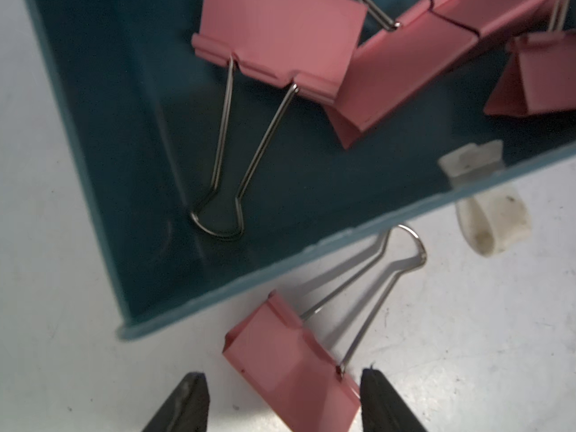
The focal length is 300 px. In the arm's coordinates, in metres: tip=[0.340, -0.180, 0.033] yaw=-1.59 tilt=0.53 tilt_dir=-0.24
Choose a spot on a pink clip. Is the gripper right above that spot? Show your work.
Pink clip: pixel (277, 361)
Where the gripper would land: (275, 383)
Gap right in the picture: about 0.001 m
Gap up in the picture: about 0.006 m
Picture right, in the arm's axes = (cos(yaw), sin(yaw)) = (cos(-1.59), sin(-1.59)) = (-0.019, -1.000)
Picture up, in the arm's axes = (-sin(yaw), cos(yaw)) = (1.000, -0.019)
Move = gap right * picture right + gap up * picture up = 0.001 * (-0.019, -1.000) + 0.006 * (1.000, -0.019) = (0.006, -0.001) m
Goal = tip + move = (0.340, -0.180) + (0.006, -0.001) = (0.346, -0.181) m
Distance to move = sqrt(0.006^2 + (-0.001)^2) = 0.006 m
Lined up (within 0.02 m)? 0.006 < 0.02, so yes
